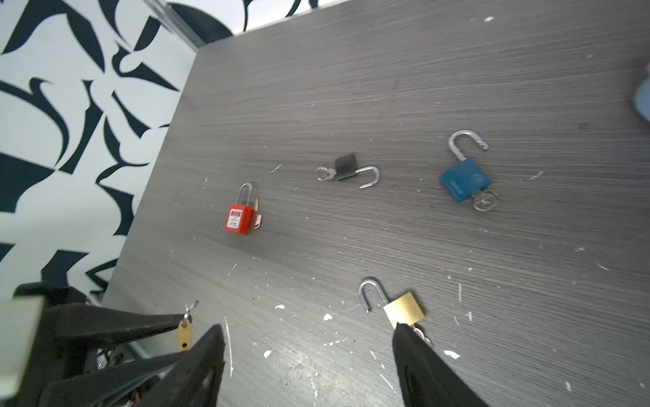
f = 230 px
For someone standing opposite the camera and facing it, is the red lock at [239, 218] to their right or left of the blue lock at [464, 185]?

right

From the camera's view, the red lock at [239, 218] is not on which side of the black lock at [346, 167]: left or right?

right

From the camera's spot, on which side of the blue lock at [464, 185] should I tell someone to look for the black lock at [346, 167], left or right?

left

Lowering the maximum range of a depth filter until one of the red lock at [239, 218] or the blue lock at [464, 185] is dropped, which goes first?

the red lock

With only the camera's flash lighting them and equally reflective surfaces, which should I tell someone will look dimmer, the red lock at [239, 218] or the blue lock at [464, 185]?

the red lock

